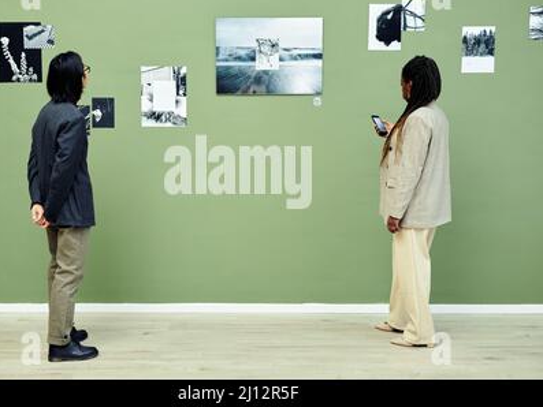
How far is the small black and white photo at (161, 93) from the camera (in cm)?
402.7
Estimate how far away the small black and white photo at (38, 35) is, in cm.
400.0
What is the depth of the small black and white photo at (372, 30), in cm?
398.0
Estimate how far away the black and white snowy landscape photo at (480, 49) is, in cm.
399.2
